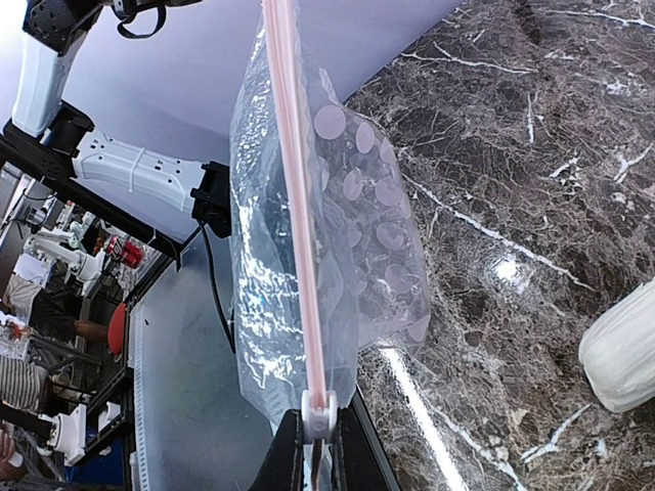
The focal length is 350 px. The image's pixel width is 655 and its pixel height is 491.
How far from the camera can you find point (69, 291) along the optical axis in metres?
3.084

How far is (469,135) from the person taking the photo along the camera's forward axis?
1.318 feet

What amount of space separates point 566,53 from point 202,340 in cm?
71.8

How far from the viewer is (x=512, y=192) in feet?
1.087

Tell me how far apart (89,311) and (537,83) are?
157.60 inches

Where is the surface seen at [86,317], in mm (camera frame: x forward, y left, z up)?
(3033, 2395, -737)

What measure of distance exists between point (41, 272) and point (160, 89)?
3.629m

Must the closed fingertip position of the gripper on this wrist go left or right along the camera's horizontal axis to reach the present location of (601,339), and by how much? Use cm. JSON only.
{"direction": "right", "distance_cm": 18.4}

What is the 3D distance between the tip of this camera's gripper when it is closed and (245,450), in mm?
381

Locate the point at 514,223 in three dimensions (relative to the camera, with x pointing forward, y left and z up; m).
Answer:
(0.316, -0.198, 0.023)

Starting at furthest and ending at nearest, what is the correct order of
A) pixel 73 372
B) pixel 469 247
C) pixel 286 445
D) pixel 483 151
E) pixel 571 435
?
1. pixel 73 372
2. pixel 483 151
3. pixel 469 247
4. pixel 571 435
5. pixel 286 445

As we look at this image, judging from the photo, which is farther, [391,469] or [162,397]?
[162,397]

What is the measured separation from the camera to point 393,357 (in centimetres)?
33.8

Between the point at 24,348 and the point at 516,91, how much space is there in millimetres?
3229

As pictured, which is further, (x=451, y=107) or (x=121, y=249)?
(x=121, y=249)

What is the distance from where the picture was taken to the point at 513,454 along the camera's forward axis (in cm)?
22.1

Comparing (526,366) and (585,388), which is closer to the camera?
(585,388)

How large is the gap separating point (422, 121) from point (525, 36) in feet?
0.751

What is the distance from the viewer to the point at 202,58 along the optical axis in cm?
54.5

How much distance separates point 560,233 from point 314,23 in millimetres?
540

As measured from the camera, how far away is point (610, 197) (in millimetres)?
254

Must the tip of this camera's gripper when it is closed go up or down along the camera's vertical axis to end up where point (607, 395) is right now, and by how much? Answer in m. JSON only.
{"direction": "down", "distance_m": 0.045}

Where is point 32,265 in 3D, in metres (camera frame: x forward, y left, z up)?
(2.874, 3.048, -0.204)

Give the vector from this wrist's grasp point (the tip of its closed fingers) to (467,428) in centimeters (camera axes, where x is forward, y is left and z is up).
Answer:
(16.4, -12.9, -10.6)

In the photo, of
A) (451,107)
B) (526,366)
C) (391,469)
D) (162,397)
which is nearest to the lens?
(526,366)

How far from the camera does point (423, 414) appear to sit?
0.290 metres

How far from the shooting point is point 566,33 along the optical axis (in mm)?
356
